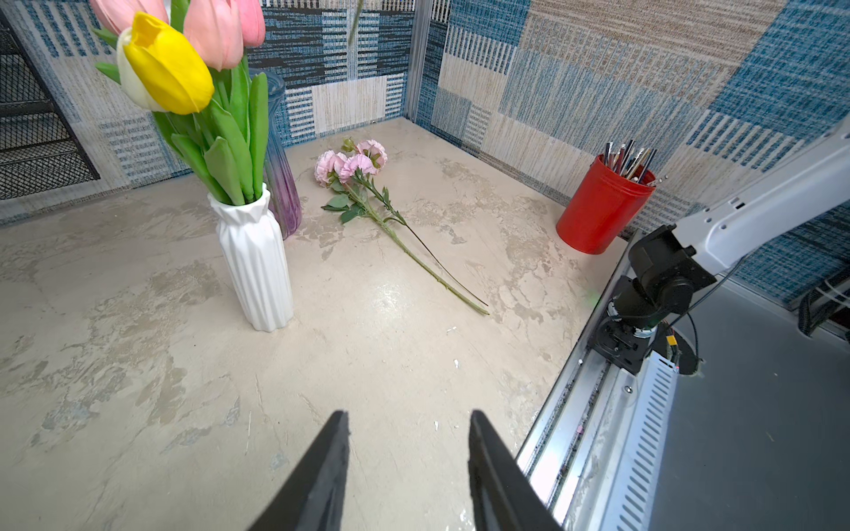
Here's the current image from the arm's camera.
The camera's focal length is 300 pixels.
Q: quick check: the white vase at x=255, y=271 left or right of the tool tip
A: left
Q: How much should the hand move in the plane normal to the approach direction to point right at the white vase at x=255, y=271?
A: 16.3 centimeters left; 6.4 centimeters down
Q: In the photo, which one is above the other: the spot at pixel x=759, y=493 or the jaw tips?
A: the jaw tips
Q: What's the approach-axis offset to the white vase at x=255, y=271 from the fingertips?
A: 21.0 centimeters
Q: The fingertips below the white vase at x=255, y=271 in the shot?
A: yes
